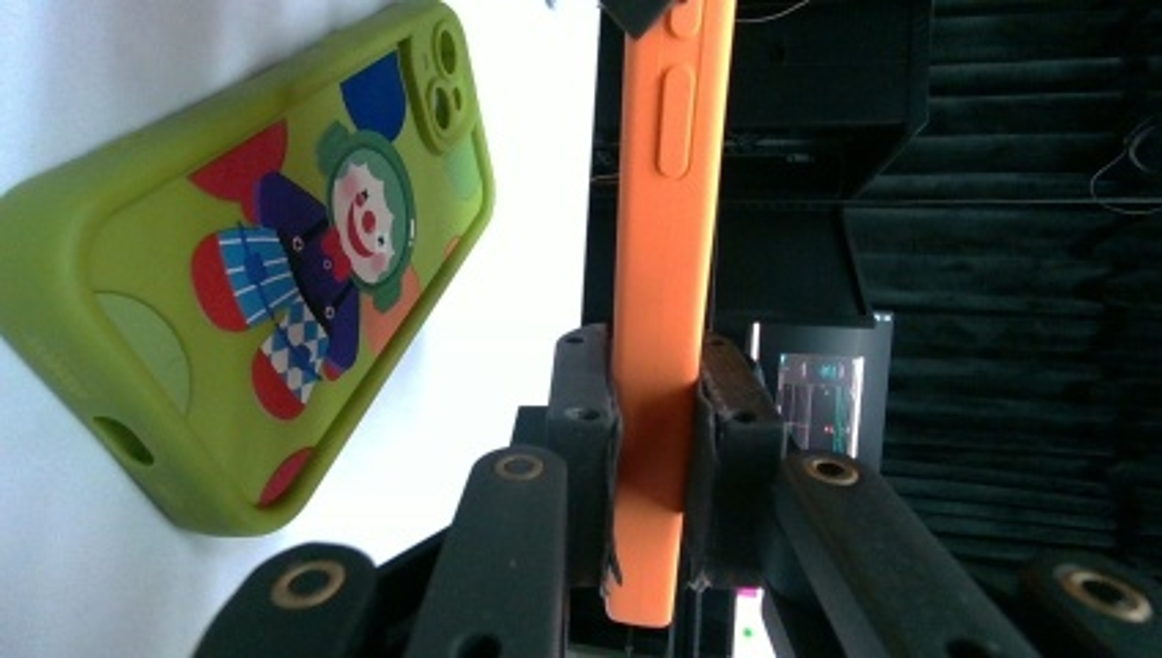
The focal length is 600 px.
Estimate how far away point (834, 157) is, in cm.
137.7
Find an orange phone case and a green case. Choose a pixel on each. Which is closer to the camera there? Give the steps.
Orange phone case: pixel (642, 319), depth ~ 8.1 cm
Green case: pixel (231, 253), depth ~ 10.7 cm
Comparison: 8.1 < 10.7
Closer to the camera: orange phone case
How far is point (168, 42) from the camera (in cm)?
10.5
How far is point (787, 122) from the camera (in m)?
1.131
